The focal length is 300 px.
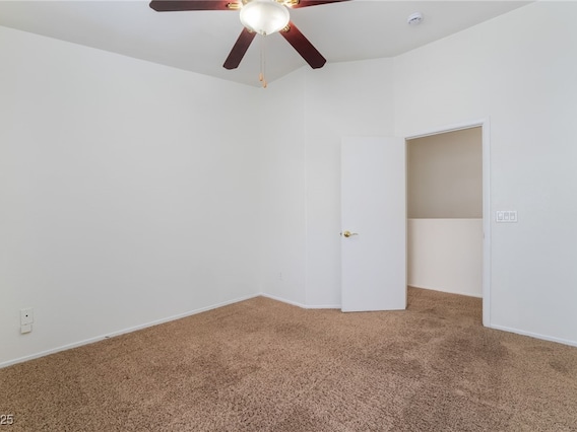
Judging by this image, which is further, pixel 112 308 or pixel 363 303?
pixel 363 303

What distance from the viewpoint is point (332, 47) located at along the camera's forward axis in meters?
3.07

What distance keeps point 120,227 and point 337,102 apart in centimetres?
272

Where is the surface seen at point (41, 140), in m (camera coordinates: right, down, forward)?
(-2.10, -0.64, 2.48)

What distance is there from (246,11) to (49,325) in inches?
113

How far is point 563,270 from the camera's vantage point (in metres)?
2.49

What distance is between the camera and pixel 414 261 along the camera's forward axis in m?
4.55

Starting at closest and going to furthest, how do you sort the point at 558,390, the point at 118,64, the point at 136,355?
the point at 558,390, the point at 136,355, the point at 118,64

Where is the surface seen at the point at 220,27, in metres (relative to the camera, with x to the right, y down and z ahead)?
(-0.60, -1.66, 2.61)

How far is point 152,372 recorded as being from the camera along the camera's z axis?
7.05 ft

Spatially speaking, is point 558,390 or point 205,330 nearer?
point 558,390

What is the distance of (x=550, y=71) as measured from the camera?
2.51 m

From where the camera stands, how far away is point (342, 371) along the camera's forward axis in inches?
83.6

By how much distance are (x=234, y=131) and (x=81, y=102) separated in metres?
1.65

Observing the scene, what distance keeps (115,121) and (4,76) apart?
81 cm

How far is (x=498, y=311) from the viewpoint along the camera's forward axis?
2821 mm

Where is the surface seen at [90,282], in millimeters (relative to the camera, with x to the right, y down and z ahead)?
(-1833, 616, 2719)

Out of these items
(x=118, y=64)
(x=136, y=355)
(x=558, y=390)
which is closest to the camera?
(x=558, y=390)

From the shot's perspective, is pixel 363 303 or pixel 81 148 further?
pixel 363 303

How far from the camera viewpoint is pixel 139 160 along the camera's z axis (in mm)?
3020

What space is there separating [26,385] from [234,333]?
60.2 inches

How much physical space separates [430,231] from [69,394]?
4398 mm

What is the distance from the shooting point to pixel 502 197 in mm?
2778
